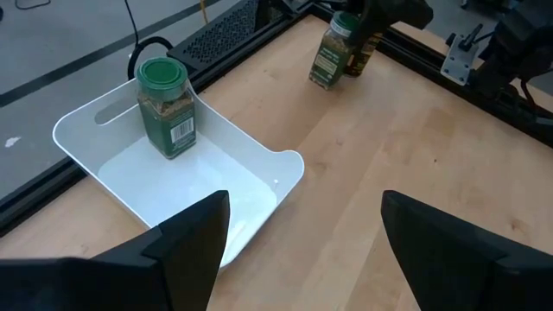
### Estimate the green-lidded spice jar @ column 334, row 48's position minus the fingertip point, component-wise along the camera axes x right, y up, z backward, in millimetres.
69, 173, -282

